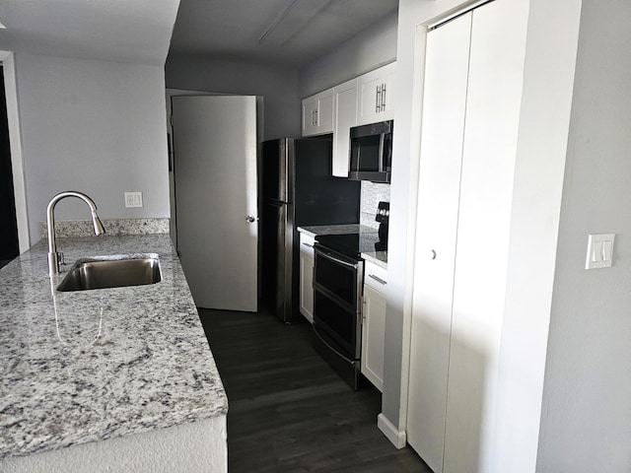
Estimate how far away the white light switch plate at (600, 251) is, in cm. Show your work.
Edges: (600, 233), (600, 268)
Actual size ≈ 10.8 cm
Apparent size = 268 - 233 = 35 px
Focal length ≈ 430 px
Depth = focal length * actual size / apparent size = 430 * 10.8 / 35 = 132.7 cm
